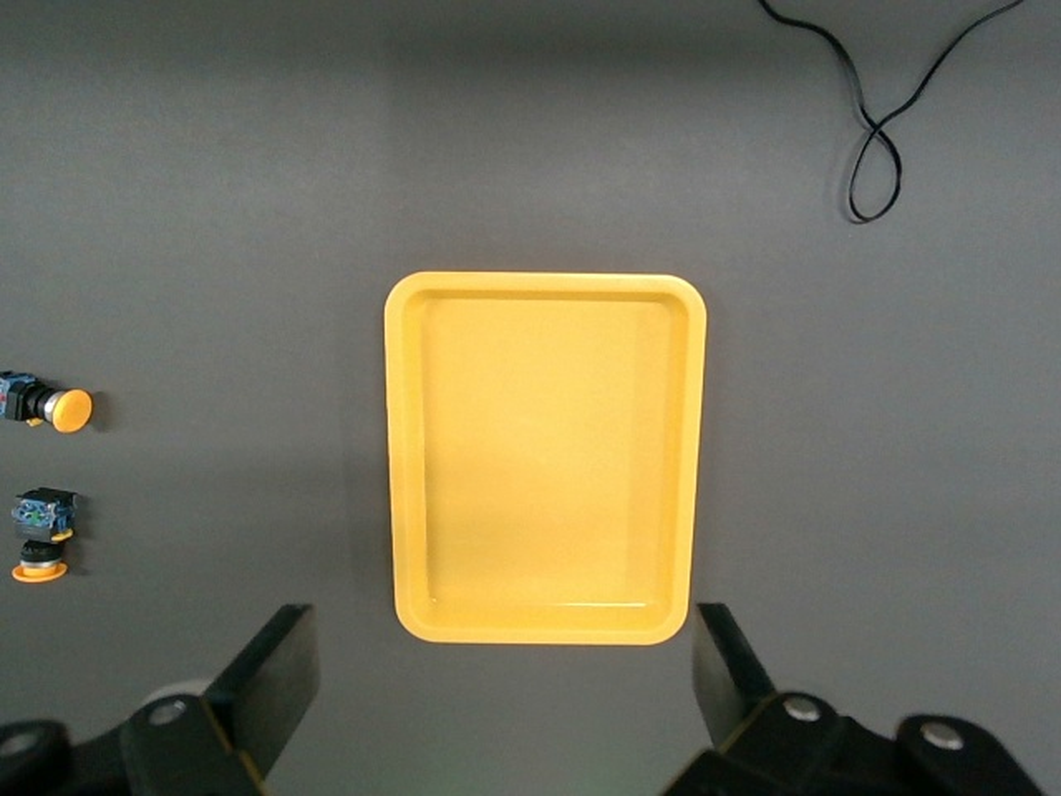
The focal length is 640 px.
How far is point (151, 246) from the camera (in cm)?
54.8
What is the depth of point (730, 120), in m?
0.519
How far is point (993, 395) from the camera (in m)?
0.559
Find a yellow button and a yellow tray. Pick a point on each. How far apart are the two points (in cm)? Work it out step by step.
Yellow button: at (72, 413), depth ≈ 55.6 cm
Yellow tray: at (542, 390), depth ≈ 56.3 cm
Gap in the image plane ≈ 41.3 cm
Depth gap = 56.3 - 55.6 = 0.7 cm
Straight-line distance = √(gap in the image plane² + depth gap²) = √(41.3² + 0.7²) = 41.3 cm
